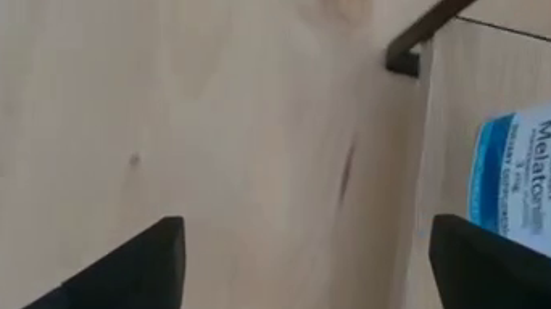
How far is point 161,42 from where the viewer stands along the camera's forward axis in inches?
8.62

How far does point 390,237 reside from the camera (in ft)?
0.738

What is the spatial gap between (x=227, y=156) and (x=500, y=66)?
0.361ft

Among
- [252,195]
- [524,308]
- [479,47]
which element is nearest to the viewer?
[524,308]

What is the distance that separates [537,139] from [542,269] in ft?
0.271

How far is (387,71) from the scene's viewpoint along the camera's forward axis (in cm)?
23.6

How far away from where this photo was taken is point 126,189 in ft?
0.683

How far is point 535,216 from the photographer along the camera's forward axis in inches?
5.73

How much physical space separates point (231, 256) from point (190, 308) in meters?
0.026

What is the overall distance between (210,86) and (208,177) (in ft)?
0.128

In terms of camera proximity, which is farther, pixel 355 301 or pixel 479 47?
pixel 355 301

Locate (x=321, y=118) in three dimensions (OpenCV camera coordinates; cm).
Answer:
(2.0, -1.6, 22.7)

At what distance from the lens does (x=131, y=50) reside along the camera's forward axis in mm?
216

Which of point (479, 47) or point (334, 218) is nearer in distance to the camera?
point (479, 47)

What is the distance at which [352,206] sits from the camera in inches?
8.81

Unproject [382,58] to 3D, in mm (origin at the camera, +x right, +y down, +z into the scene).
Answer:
(48, -43, 236)

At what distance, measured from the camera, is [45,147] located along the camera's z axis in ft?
0.672

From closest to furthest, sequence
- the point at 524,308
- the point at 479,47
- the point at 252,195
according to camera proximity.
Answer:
1. the point at 524,308
2. the point at 479,47
3. the point at 252,195

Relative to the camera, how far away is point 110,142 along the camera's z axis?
0.209 meters

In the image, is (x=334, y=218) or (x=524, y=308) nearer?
(x=524, y=308)

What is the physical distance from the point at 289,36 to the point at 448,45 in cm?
7.0

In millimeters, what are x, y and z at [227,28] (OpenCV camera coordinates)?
(-21, -55, 225)

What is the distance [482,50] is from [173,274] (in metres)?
0.150
